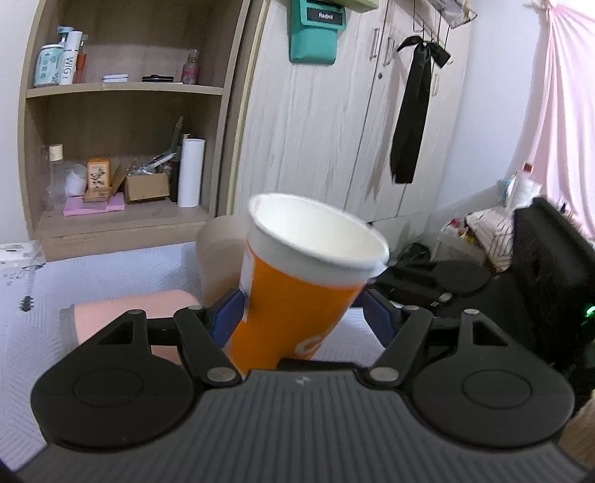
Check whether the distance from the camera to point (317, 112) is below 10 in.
No.
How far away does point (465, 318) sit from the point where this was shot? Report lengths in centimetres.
In camera coordinates, point (465, 318) has a depth of 8.2 cm.
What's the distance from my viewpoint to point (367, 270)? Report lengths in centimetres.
The distance from the camera to point (367, 270) is 13.1 cm.
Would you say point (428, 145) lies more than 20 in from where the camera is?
Yes.
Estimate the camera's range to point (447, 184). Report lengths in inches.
Point (447, 184) has a depth from the camera of 51.6 in.
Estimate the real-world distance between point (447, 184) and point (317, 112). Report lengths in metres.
The segment joining point (447, 184) and point (317, 112) has a length of 0.977 m.
